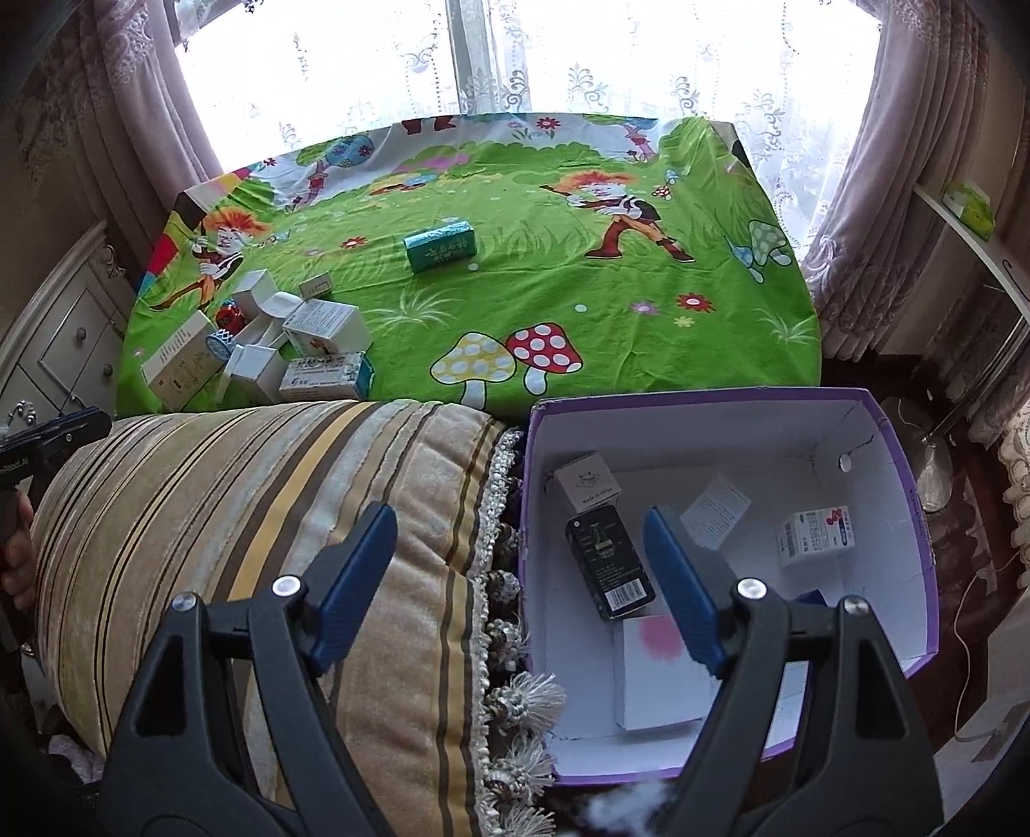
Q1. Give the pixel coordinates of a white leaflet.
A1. (716, 512)

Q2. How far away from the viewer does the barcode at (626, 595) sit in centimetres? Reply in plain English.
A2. Its depth is about 25.5 centimetres.

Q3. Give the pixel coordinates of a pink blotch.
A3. (661, 637)

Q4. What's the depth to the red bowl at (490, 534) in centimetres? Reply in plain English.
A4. I can't find the red bowl in this picture.

